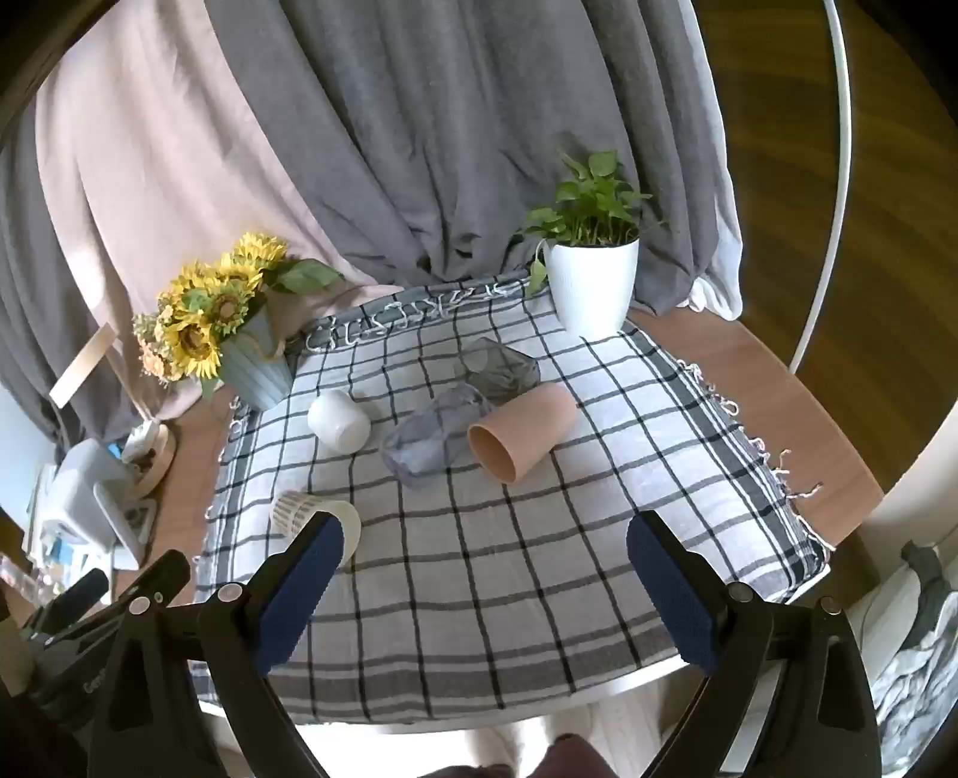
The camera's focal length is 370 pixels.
### If the plain white cup at x=340, y=425 and the green leafy plant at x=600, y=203 were packed into a tray keeping their left-to-right order from the photo, which end would the plain white cup at x=340, y=425 go in, left or right?
left

### An instruction says 'move ___ from the green leafy plant to reach the plain white cup at x=340, y=425' in the camera's view. Which word would make it wrong, left or right?
right

